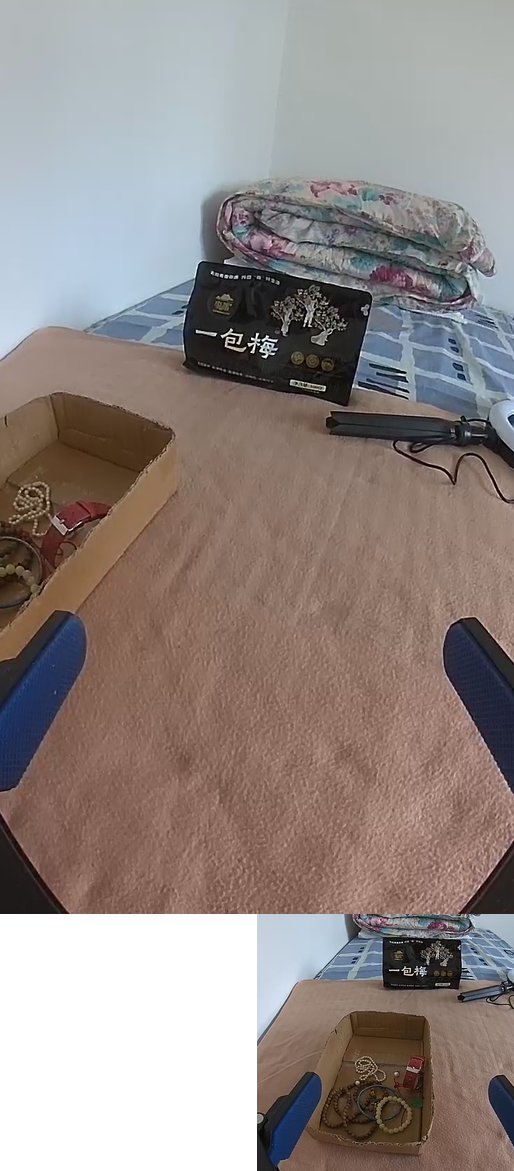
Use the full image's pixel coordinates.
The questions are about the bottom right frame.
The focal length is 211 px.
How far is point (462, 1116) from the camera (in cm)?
29.8
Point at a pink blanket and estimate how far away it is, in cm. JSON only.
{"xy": [470, 1159], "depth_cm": 23.6}
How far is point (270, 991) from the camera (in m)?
0.504
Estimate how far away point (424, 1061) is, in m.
0.346
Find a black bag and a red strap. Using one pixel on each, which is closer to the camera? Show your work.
Black bag: pixel (422, 964), depth ≈ 60.4 cm
Red strap: pixel (414, 1072), depth ≈ 31.0 cm
Depths: 31.0 < 60.4
Answer: red strap
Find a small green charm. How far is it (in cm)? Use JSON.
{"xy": [418, 1101], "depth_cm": 31.8}
